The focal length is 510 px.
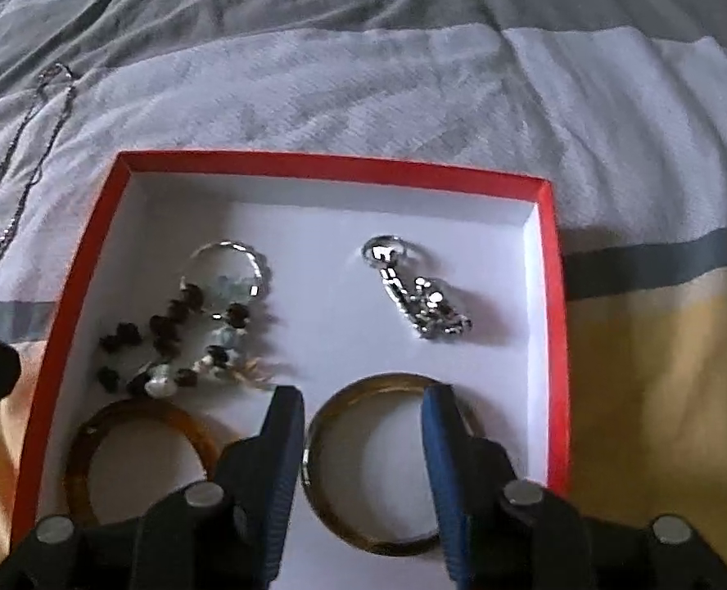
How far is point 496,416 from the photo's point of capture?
204 mm

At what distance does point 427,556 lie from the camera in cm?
18.0

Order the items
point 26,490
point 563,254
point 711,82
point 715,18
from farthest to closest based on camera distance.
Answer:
1. point 715,18
2. point 711,82
3. point 563,254
4. point 26,490

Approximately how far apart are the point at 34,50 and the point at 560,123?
1.327 feet

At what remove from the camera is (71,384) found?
19.3cm

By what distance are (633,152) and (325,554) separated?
263mm

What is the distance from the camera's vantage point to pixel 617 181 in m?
0.24

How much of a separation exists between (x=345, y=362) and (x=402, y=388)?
2.7cm

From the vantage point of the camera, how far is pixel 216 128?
268 mm

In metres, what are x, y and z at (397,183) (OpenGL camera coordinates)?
(0.015, 0.050, -0.223)

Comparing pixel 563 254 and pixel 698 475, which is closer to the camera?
pixel 698 475

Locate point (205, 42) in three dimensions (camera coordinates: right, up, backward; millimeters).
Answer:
(-109, 172, -303)

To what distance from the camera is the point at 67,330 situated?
0.626 feet

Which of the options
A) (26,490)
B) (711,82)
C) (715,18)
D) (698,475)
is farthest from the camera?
(715,18)

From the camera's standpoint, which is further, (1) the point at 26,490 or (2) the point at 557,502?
(1) the point at 26,490

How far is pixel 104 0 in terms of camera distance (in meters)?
0.34

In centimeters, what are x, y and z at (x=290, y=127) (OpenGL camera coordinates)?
(-4.1, 9.3, -26.7)

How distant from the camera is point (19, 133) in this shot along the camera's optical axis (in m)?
0.28

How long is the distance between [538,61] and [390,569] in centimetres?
30.0

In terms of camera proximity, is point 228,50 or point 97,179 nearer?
point 97,179

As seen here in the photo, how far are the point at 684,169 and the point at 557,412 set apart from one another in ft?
0.59

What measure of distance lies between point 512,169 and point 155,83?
0.23 metres

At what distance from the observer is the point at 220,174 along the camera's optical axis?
22.7 centimetres
